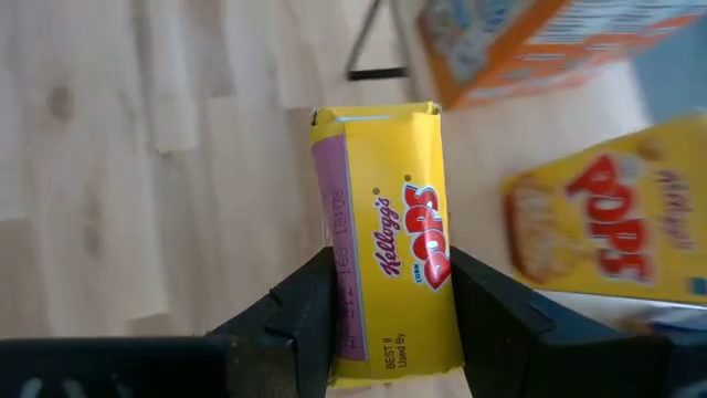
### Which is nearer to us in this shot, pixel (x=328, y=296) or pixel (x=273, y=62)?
Pixel (x=328, y=296) is closer.

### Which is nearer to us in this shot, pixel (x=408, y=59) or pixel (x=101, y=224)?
Pixel (x=408, y=59) is closer.

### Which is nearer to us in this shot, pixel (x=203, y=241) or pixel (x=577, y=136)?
Pixel (x=577, y=136) is closer.

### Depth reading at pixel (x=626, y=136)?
Roughly 6.3 inches from the viewpoint.

